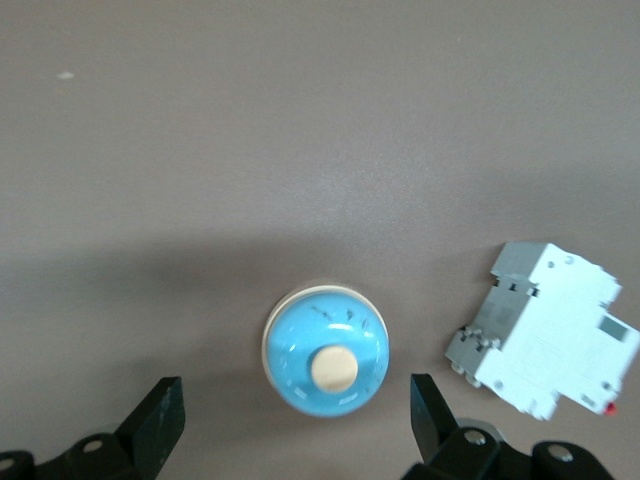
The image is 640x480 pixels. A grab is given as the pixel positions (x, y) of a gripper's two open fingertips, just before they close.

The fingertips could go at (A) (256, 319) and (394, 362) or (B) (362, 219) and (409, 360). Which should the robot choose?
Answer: A

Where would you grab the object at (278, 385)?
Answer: [[244, 373], [399, 316]]

